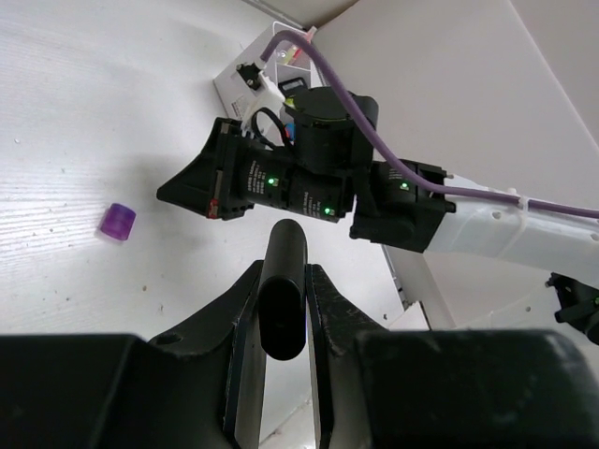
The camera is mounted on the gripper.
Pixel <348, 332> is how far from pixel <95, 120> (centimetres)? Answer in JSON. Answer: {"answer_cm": 40.9}
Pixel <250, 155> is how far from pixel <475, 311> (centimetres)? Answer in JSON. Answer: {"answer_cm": 70.4}
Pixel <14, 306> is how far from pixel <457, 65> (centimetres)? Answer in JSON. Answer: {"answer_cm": 86.3}
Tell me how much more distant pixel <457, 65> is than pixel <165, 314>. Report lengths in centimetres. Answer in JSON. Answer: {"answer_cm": 41.1}
